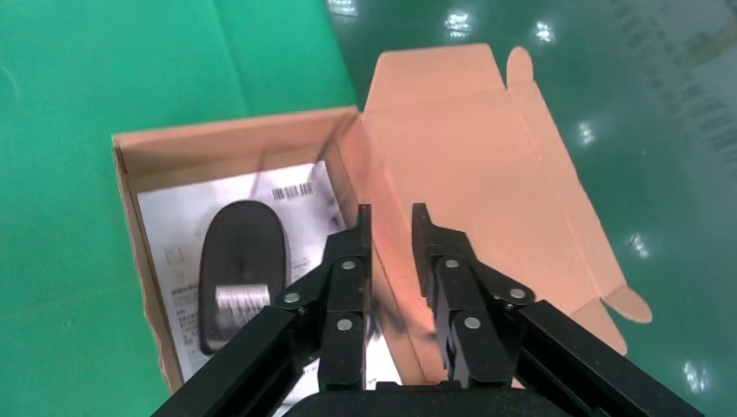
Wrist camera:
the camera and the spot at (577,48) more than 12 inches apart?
yes
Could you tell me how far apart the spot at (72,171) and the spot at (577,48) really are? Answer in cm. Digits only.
69.5
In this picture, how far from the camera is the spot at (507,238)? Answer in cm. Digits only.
33.8
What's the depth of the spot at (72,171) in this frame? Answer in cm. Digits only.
26.6
